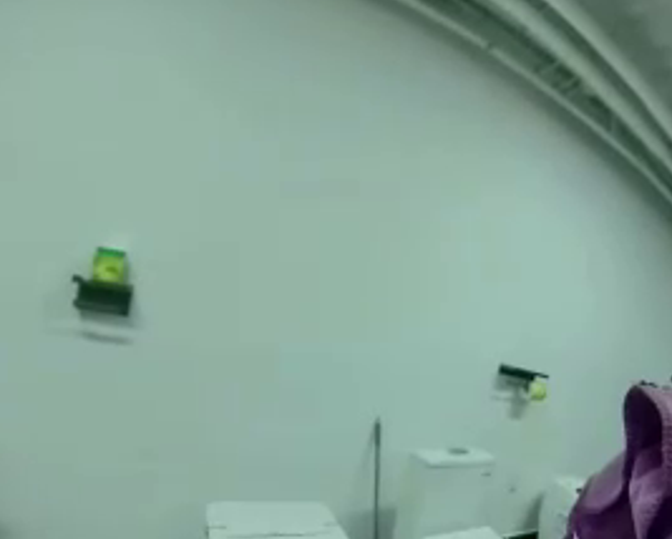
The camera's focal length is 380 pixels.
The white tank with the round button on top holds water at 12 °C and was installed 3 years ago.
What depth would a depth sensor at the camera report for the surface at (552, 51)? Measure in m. 1.8 m
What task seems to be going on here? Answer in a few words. Possibly tidying or cleaning a restroom
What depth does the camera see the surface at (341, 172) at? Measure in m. 1.6 m
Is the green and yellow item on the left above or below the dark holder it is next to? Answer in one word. Above
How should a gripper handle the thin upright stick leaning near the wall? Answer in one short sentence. Grip it firmly around the shaft and lift it slowly so it doesn't swing into anything.
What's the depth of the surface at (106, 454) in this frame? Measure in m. 1.2 m
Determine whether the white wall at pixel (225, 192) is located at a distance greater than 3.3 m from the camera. No
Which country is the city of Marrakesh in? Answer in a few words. It is in Morocco
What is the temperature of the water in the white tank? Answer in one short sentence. The water in the white tank is at 12 °C.
